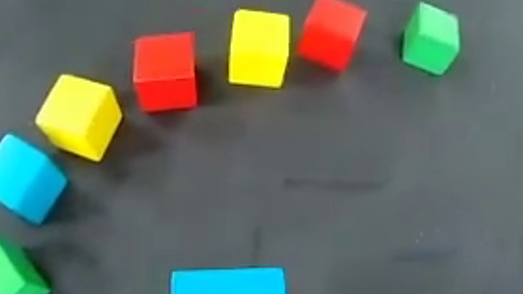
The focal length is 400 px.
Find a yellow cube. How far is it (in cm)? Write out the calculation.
Pixel: (259, 51)
Opposite edges: (232, 46), (290, 51)
Span in pixels = sqrt((290 - 232)**2 + (51 - 46)**2) = 58 px
Actual span ~ 3.0 cm
Depth = focal length * actual span / span in pixels = 400 * 3.0 / 58 = 20.7 cm
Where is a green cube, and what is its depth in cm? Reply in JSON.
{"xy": [430, 38], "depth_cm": 21.1}
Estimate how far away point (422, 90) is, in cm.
22.8
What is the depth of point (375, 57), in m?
0.235
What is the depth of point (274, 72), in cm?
21.0
